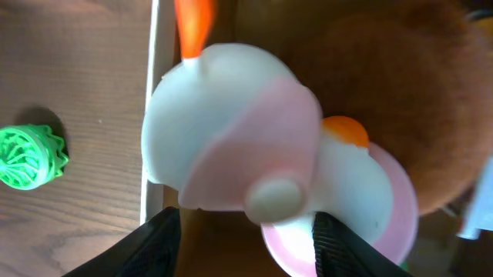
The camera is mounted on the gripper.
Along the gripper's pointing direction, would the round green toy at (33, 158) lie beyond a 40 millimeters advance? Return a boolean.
True
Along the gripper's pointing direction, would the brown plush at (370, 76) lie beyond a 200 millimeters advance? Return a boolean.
False
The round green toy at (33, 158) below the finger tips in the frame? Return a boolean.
False.
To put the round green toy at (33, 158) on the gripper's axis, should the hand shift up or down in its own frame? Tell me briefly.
The gripper should go down.
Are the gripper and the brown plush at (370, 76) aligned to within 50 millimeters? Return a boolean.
False
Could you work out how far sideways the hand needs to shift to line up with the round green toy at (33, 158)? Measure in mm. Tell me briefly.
Best guess: 162 millimeters to the left.
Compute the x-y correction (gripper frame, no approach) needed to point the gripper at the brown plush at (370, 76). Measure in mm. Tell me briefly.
It's 76 millimeters to the right and 42 millimeters up.
